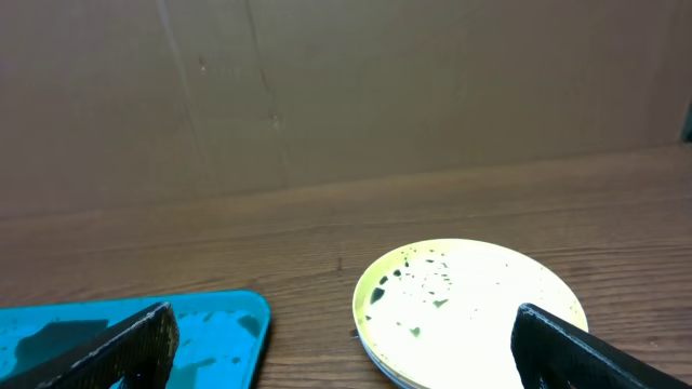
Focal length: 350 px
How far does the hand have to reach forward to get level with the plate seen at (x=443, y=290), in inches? 7.8 inches
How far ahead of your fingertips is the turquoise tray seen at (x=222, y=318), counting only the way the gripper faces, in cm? 20.3 centimeters
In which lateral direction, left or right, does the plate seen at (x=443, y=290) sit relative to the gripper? right
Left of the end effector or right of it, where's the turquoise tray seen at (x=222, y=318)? left
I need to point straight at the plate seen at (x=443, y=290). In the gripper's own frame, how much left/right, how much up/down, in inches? right 3.8 inches; down 6.1 inches
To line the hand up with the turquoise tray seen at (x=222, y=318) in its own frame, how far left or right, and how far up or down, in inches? left 5.0 inches; down 7.8 inches
